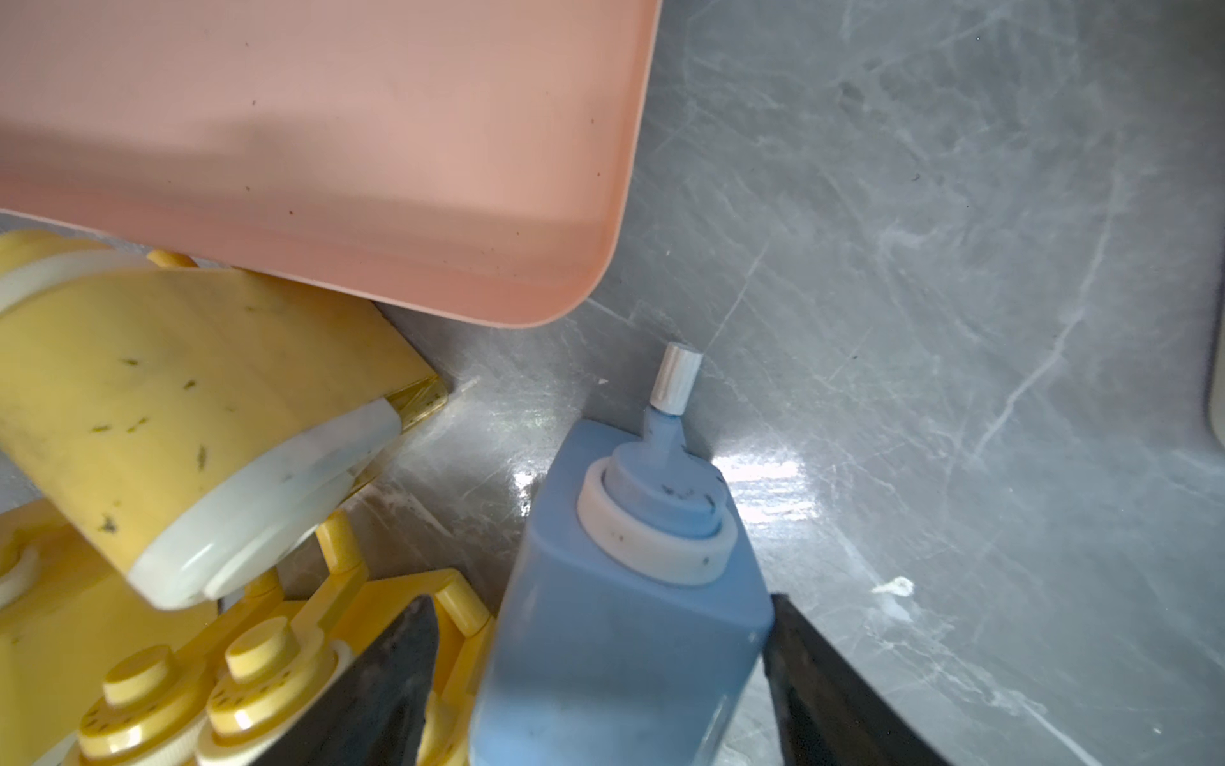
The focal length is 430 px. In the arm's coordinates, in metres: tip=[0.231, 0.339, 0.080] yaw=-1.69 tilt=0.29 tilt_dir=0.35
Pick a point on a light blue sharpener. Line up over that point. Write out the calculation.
Light blue sharpener: at (623, 649)
Going straight down, the gripper lands at: (602, 619)
Offset right in the image ≈ 0.006 m
Offset up in the image ≈ 0.004 m
Image right, in the arm's axes = (cos(yaw), sin(yaw)) = (cos(-1.69), sin(-1.69)) = (-0.119, -0.993)
Image up, in the arm's axes = (-sin(yaw), cos(yaw)) = (0.993, -0.119)
Move = offset right × image right + offset up × image up = 0.006 × (-0.119, -0.993) + 0.004 × (0.993, -0.119) = (0.003, -0.006) m
Target = tip + move = (0.231, 0.339) + (0.003, -0.006) = (0.234, 0.333) m
Distance to move = √(0.003² + (-0.006)²) = 0.007 m
Lined up before the move (within 0.02 m)? 0.007 < 0.02, so yes
